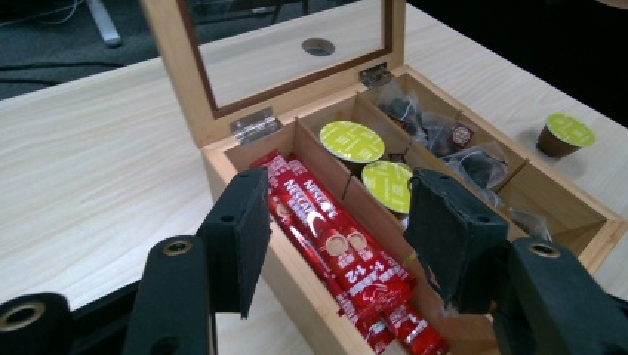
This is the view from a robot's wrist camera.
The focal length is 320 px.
1. Estimate how far the spot at pixel (14, 117) lies from the red sticks at (341, 252) in the physical scene. (Unit: centimetres) A rough figure will do. Just the number.
37
2. Estimate how far the spot at pixel (329, 139) lies from the spot at pixel (202, 193) in the physical scene. (Unit: centimetres) A rough figure will do. Just the number.
13
3. Estimate how far the spot at pixel (62, 24) lies from the spot at pixel (331, 176) in the physical scene. (Unit: centimetres) A rough figure will do. Just the number.
188
4. Estimate how far the spot at pixel (282, 198) lies from the spot at pixel (368, 204) in the physical scene. (Unit: centimetres) A rough figure will do. Just the number.
6
5. is the red sticks at (341, 252) more distant from the lens than the spot at pixel (202, 193)
True or false?
False
6. Is the spot at pixel (329, 139) less than 10cm from the camera? True or false?
False
